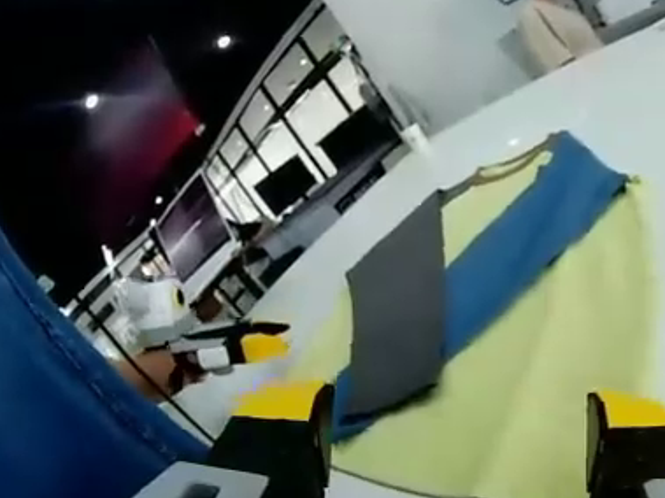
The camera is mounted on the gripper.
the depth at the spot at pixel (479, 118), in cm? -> 100.1
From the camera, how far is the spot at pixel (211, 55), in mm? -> 3828
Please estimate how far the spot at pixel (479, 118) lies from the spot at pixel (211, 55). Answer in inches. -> 153.6
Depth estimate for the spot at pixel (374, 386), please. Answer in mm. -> 262
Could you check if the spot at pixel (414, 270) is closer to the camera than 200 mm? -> No
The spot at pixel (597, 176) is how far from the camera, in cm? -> 24.6
